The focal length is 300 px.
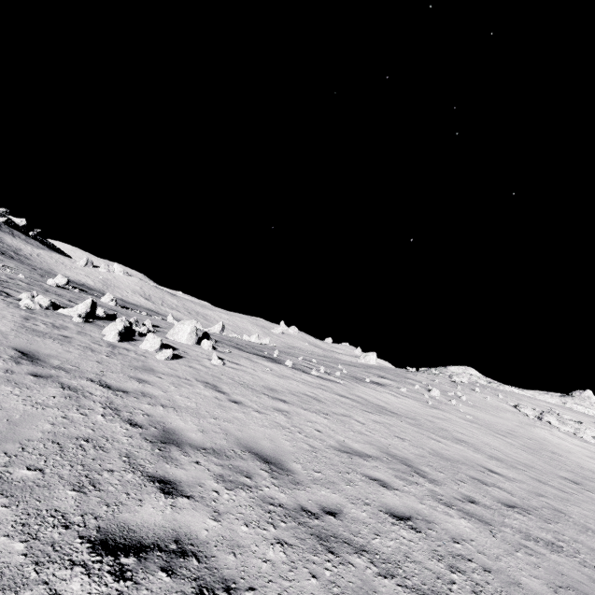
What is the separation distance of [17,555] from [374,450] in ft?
22.8

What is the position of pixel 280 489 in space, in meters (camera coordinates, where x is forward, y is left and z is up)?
(4.47, 0.25, -2.91)

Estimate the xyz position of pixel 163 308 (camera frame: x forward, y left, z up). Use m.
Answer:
(67.07, 29.98, -2.77)

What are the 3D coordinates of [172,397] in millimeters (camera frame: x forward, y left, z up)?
(6765, 2838, -2293)

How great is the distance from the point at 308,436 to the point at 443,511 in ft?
9.76

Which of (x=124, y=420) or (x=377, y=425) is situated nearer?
(x=124, y=420)

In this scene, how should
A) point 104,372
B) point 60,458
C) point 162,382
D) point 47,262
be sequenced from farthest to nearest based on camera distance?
point 47,262 → point 162,382 → point 104,372 → point 60,458

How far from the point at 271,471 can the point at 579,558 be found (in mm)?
6153

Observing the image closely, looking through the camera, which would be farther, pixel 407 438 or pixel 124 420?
pixel 407 438

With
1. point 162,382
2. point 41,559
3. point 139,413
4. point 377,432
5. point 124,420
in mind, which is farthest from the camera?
point 377,432

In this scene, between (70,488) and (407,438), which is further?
(407,438)

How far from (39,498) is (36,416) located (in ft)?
6.28

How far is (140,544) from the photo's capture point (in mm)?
2788

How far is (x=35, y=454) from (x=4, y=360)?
3.66m

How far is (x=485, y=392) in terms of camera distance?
89.1ft

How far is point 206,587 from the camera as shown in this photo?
8.47ft

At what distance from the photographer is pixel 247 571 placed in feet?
9.42

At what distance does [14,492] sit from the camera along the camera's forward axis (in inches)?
114

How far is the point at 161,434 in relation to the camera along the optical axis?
4.96m

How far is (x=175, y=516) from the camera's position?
3.27m

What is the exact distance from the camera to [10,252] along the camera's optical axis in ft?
185

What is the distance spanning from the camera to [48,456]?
3572 millimetres

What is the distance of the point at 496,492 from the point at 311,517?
20.8 feet
